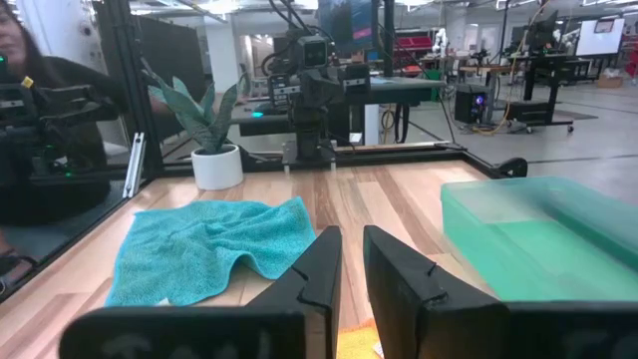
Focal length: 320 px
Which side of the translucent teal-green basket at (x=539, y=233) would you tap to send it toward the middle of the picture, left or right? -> right
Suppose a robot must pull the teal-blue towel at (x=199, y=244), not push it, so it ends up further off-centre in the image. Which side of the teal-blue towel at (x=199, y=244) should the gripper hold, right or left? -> left
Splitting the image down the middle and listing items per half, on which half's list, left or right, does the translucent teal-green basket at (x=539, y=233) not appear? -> left
